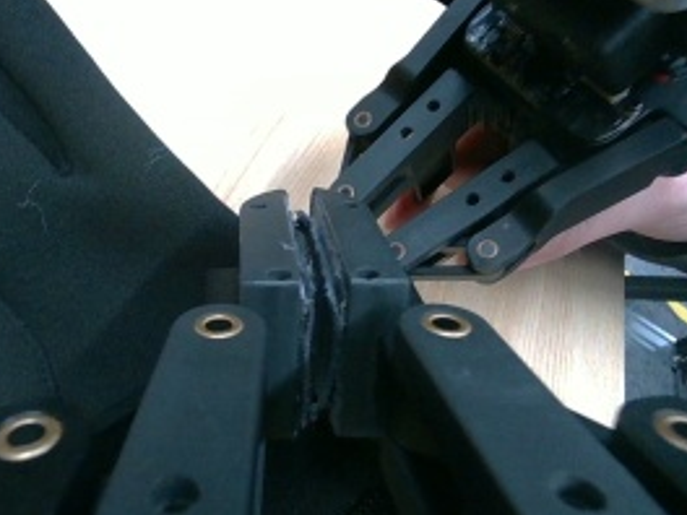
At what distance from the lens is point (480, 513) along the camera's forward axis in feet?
0.186

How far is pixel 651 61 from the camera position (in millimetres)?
130

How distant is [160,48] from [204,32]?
2.7 centimetres

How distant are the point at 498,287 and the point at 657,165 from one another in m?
0.104

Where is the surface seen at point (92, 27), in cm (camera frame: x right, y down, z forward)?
(-10.2, -9.4, 21.7)

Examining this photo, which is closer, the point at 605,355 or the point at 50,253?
the point at 50,253

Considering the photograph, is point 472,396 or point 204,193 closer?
point 472,396

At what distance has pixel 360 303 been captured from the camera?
8.6cm

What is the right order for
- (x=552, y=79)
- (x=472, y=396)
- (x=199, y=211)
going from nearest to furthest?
(x=472, y=396) < (x=552, y=79) < (x=199, y=211)

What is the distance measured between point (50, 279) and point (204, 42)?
136mm

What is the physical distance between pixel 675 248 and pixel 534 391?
7.04 inches

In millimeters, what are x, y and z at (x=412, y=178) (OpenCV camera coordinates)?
(20, -23, 171)

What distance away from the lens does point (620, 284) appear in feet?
0.931

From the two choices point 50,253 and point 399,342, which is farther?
point 50,253

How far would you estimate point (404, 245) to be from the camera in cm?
15.2

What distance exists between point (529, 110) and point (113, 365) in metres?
0.131

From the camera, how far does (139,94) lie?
20.9cm

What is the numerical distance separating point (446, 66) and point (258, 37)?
5.01 inches

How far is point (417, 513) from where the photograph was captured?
0.074 m

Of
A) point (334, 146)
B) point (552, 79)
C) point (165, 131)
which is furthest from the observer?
point (334, 146)

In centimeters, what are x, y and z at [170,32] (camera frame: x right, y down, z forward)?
(-7.5, -9.8, 23.7)

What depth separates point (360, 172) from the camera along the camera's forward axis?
0.534 ft

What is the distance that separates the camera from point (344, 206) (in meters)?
0.112
